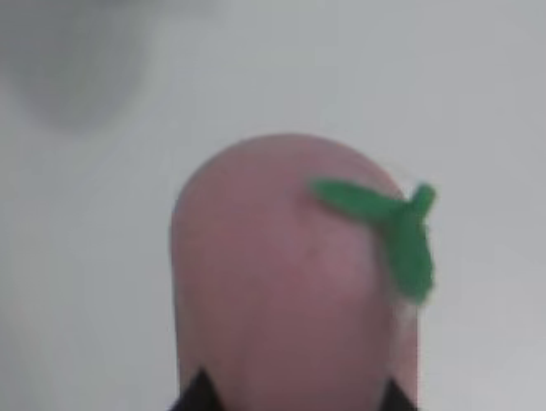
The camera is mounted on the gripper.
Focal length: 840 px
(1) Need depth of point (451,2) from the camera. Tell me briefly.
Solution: Around 36.1 cm.
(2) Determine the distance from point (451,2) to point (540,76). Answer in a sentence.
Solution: It comes to 5.0 cm.
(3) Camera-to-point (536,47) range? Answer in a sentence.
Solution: The camera is 36.0 cm from point (536,47).
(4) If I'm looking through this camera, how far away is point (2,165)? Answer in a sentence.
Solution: I'd estimate 34.8 cm.
